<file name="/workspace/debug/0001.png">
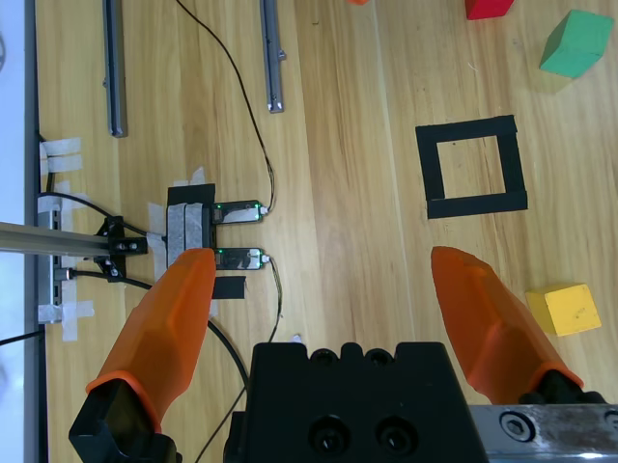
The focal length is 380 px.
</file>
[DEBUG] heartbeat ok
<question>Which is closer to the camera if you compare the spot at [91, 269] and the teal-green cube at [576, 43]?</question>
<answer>The teal-green cube at [576, 43] is in front.</answer>
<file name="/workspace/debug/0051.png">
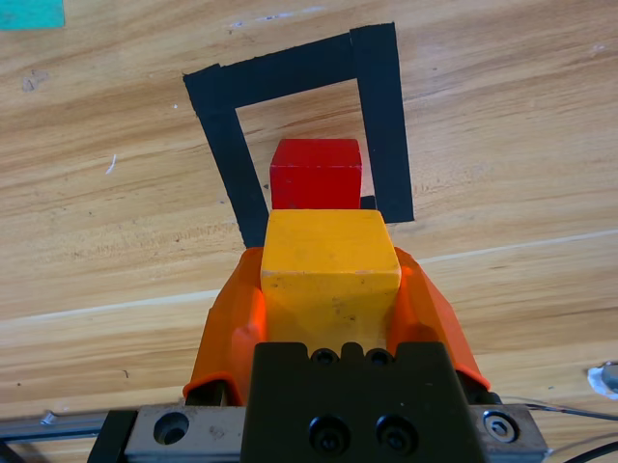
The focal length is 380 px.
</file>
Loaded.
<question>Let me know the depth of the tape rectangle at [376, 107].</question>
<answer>I'd say 18.6 centimeters.</answer>
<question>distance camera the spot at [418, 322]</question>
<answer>I'd say 10.0 centimeters.</answer>
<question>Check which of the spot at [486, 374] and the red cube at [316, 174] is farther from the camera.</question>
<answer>The spot at [486, 374] is the more distant one.</answer>
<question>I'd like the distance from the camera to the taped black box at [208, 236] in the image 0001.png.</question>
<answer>It's roughly 40.2 centimeters from the lens.</answer>
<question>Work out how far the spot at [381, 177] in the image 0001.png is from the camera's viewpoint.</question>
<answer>About 40.8 centimeters.</answer>
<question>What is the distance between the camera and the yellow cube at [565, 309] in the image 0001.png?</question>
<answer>34.0 centimeters.</answer>
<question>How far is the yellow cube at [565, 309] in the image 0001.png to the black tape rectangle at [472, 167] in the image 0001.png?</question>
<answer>That's roughly 16.3 centimeters.</answer>
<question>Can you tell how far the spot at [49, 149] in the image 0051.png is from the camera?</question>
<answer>The depth is 20.9 centimeters.</answer>
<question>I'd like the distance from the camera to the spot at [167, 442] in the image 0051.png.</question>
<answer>That's 7.7 centimeters.</answer>
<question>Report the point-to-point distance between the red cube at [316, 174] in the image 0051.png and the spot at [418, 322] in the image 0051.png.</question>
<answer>Straight line: 8.4 centimeters.</answer>
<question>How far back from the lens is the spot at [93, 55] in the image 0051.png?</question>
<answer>It's 18.2 centimeters away.</answer>
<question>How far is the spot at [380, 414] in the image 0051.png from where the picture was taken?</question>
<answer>6.7 centimeters.</answer>
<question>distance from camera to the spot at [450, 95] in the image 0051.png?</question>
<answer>18.1 centimeters from the camera.</answer>
